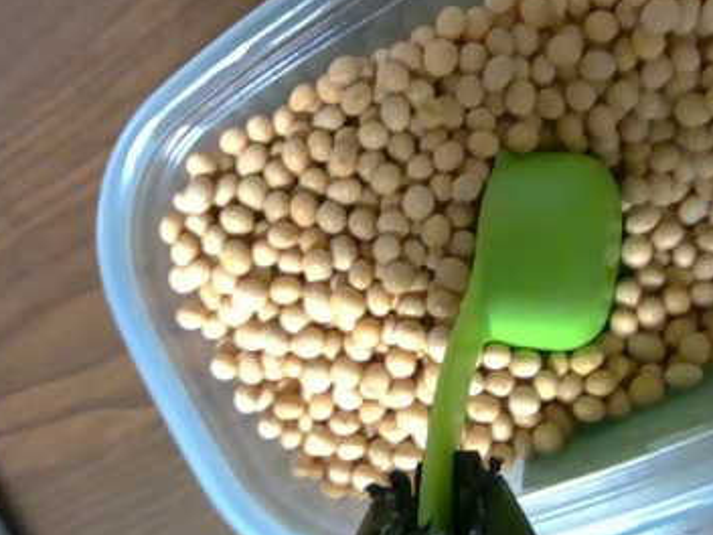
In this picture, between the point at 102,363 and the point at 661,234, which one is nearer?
the point at 661,234

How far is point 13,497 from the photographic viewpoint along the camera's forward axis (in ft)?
0.886

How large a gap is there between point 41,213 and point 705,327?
21.9 centimetres

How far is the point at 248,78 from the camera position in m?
0.136

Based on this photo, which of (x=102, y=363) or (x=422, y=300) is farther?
(x=102, y=363)

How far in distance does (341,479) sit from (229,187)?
0.070 metres

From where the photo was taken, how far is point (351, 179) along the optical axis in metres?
0.144

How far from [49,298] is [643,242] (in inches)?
8.15

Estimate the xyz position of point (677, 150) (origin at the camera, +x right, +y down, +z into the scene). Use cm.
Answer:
(6.6, -2.4, 13.1)

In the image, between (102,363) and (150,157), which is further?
(102,363)

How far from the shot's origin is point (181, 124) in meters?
0.140

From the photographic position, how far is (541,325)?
12.9 centimetres

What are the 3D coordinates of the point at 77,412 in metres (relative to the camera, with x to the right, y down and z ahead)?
(-0.103, 0.054, 0.252)

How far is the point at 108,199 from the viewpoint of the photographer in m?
0.144

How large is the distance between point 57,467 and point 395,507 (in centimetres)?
21.5

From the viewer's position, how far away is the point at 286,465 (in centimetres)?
15.1

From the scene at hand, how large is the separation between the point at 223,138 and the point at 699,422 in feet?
0.372

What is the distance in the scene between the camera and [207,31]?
0.214 meters

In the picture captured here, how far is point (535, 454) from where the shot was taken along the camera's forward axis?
0.140 metres

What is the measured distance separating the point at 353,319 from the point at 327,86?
50mm

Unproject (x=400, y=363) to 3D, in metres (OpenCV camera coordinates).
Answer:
(0.010, 0.021, 0.144)
